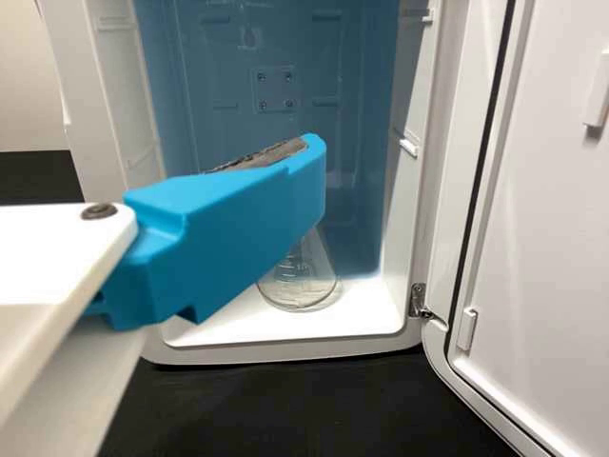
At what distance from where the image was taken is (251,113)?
1.476ft

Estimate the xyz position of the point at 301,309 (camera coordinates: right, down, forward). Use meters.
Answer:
(0.000, 0.077, 0.394)

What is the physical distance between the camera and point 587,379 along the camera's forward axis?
0.232 meters

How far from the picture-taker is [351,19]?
415 mm

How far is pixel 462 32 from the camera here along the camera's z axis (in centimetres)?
25.3

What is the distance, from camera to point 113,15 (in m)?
0.266

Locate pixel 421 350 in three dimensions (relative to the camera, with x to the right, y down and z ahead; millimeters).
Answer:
(110, 112, 382)

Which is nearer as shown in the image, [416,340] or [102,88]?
[102,88]

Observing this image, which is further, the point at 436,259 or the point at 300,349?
the point at 300,349

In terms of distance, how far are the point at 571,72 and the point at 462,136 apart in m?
0.071

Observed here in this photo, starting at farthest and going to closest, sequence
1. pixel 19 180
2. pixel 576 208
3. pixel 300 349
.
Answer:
1. pixel 19 180
2. pixel 300 349
3. pixel 576 208

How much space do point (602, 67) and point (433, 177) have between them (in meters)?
0.121

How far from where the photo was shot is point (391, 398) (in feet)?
1.111

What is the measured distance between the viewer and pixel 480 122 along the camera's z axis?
0.829 ft

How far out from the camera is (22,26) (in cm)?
75.8

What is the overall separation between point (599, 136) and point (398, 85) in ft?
0.522

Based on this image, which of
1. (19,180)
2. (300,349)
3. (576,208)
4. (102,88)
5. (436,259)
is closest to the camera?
(576,208)

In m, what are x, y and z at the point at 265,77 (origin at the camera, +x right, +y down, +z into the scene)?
(-0.037, -0.158, 0.434)

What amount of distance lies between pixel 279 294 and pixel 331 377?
0.320ft

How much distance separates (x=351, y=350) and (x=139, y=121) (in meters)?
0.256

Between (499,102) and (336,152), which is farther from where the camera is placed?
(336,152)

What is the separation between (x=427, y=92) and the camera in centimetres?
27.4

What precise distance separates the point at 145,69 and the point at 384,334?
0.289m
